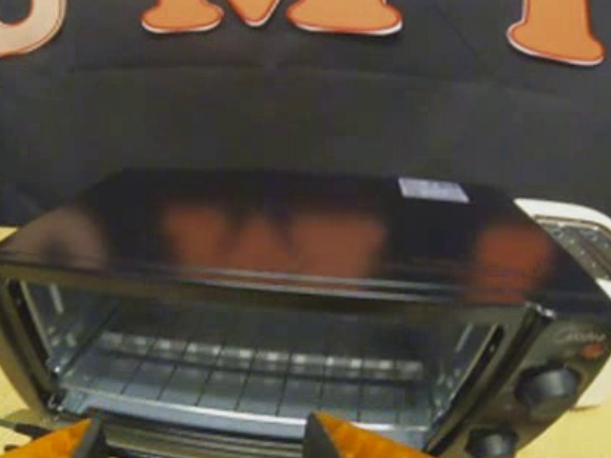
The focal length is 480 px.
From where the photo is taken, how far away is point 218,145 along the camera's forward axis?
78.1cm

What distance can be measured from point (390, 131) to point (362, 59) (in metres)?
0.134

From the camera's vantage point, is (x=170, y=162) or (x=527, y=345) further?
(x=170, y=162)

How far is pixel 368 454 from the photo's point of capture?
118mm

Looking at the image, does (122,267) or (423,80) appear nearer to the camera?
(122,267)

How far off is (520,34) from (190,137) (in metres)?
0.580

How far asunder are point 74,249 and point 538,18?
2.443ft

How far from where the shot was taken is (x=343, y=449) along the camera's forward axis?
12.1 cm

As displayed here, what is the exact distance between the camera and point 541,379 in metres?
0.226

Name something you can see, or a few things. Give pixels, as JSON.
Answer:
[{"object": "toaster oven", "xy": [281, 315]}]

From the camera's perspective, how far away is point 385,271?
250 mm

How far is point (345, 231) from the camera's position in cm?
30.1

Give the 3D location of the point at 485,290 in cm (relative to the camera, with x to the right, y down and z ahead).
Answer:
(9.3, 3.4, 23.4)

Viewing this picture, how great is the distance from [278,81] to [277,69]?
0.85 inches

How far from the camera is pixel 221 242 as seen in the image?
0.279 metres

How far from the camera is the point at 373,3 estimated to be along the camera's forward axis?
25.68 inches

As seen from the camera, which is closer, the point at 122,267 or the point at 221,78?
the point at 122,267

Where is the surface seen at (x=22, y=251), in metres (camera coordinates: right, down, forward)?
(-0.168, 0.013, 0.253)
